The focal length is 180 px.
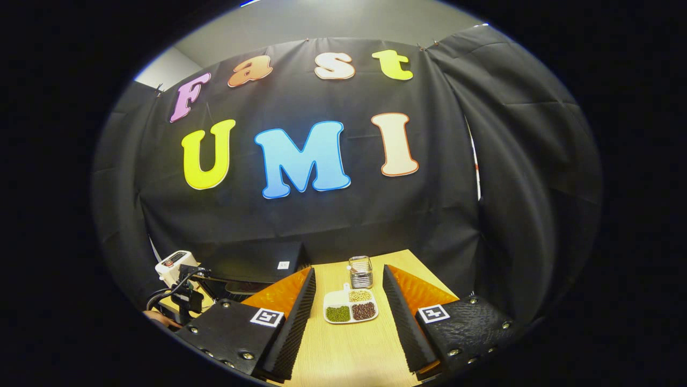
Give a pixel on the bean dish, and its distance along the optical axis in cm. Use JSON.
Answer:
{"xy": [350, 310], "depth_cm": 40.2}

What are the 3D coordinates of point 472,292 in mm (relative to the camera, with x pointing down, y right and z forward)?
(633, 749, 657)

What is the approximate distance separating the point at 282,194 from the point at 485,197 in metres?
0.927

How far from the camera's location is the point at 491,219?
605 millimetres

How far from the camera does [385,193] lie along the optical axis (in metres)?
0.707

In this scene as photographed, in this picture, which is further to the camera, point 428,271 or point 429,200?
point 429,200

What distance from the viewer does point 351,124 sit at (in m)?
0.653

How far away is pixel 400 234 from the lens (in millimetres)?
746

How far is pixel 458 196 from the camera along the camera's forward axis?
0.707 metres

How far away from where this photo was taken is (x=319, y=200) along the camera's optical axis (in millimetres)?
674

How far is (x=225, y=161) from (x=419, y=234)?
3.119ft

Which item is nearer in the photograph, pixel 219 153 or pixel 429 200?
pixel 219 153

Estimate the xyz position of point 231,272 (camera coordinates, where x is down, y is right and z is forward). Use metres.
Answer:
(0.239, -0.319, 0.366)

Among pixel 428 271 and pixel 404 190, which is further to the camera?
pixel 404 190

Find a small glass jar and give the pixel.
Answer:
(361, 272)

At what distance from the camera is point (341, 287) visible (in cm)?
53.8

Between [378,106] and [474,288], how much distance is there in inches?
48.18

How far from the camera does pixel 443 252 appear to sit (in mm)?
720

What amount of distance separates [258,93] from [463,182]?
3.517 feet
